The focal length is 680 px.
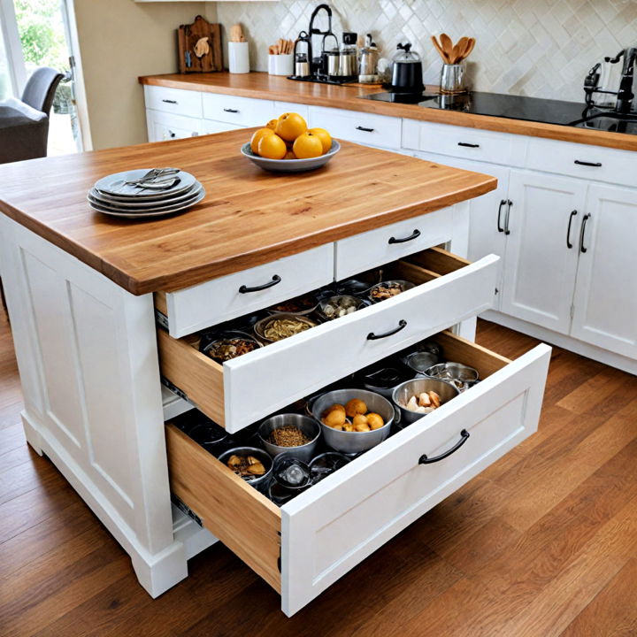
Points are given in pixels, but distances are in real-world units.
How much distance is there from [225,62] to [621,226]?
10.3 ft

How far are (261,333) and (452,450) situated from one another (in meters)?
0.50

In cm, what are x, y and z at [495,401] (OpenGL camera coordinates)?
(41, -19, -156)

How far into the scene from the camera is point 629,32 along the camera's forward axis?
2.82 m

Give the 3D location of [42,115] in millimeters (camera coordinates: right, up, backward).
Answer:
(-1286, 945, -3186)

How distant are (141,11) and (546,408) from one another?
11.3 ft

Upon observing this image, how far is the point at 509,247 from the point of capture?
9.32 ft

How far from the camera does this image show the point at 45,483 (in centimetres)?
201

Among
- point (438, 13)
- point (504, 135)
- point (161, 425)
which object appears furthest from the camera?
point (438, 13)

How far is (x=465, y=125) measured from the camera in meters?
2.80

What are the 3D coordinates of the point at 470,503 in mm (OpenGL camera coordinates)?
(430, -525, -1938)

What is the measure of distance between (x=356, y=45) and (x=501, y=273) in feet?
5.84

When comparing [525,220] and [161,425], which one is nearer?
[161,425]

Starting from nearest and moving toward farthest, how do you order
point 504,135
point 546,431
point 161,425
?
point 161,425 → point 546,431 → point 504,135

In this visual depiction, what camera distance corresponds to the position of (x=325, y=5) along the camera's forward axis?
150 inches

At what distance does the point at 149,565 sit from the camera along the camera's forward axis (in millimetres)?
1585

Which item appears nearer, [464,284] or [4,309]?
[464,284]

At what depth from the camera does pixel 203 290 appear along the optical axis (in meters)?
1.34

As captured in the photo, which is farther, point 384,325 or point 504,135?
point 504,135

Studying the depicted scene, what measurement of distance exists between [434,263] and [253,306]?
66 centimetres

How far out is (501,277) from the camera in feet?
9.53

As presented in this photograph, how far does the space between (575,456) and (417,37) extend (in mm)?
2425

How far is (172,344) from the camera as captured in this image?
1.37 m
